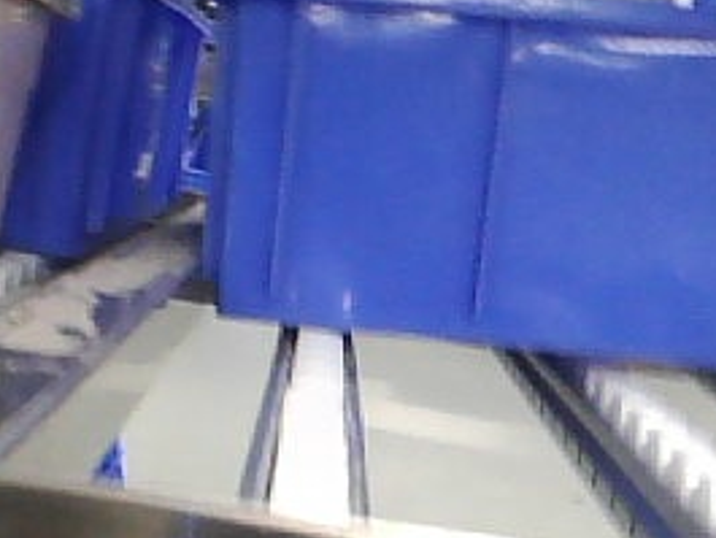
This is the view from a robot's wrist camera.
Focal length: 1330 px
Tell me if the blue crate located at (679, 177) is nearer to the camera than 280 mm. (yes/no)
no

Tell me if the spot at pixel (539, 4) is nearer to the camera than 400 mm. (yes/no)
no

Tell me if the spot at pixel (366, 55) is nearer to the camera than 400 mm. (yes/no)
no

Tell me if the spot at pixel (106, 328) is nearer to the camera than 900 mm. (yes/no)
yes

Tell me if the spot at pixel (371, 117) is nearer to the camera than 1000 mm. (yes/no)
yes

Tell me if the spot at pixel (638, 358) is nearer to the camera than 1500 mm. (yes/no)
yes

